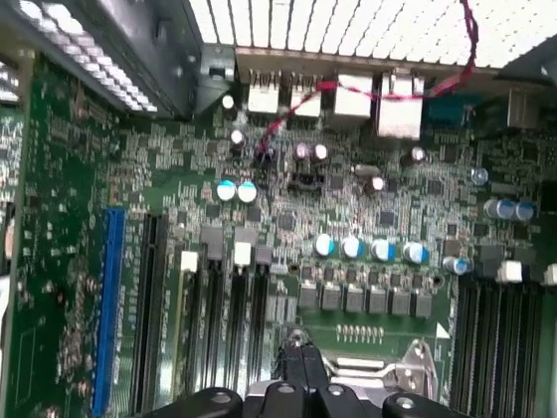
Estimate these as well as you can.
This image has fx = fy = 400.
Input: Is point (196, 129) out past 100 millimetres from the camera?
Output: yes
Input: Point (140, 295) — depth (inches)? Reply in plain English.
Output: Along the camera's viewing axis, point (140, 295) is 6.7 inches out.
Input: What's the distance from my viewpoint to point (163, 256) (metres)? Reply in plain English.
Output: Point (163, 256) lies at roughly 0.174 metres from the camera.
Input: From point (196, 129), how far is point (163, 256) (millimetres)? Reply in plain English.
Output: The estimated distance from point (163, 256) to point (196, 129) is 59 millimetres.
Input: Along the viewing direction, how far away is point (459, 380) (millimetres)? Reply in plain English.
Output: In camera coordinates, point (459, 380) has a depth of 179 millimetres.
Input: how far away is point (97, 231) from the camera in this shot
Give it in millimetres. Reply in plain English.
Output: The camera is separated from point (97, 231) by 155 millimetres.
